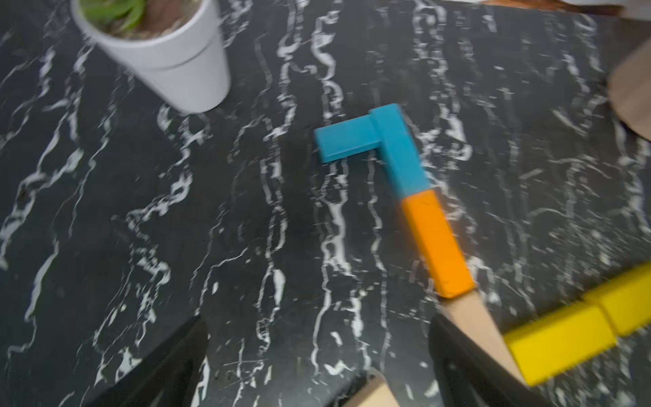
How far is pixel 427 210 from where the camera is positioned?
0.671 feet

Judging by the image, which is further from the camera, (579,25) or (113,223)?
(579,25)

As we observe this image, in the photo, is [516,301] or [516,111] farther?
[516,111]

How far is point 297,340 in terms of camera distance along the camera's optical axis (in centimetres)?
18.8

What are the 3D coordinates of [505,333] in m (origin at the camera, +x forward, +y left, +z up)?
(0.197, -0.161, -0.110)

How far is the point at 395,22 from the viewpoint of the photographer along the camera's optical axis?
0.916ft

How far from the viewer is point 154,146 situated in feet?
0.74

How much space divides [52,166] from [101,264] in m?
0.11

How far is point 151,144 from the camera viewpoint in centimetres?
22.5

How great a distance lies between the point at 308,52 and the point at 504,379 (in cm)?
29.1

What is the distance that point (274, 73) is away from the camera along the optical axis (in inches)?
9.94

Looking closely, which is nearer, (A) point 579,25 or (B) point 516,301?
(B) point 516,301

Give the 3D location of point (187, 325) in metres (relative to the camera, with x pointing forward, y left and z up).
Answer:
(0.083, 0.048, -0.044)

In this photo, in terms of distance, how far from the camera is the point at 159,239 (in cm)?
20.3

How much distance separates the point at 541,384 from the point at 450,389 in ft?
0.63

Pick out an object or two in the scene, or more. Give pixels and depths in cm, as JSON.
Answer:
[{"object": "teal neck bar", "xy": [401, 151], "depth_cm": 21.7}]

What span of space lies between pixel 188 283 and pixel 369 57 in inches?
11.25

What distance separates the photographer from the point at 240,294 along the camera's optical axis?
0.20 meters
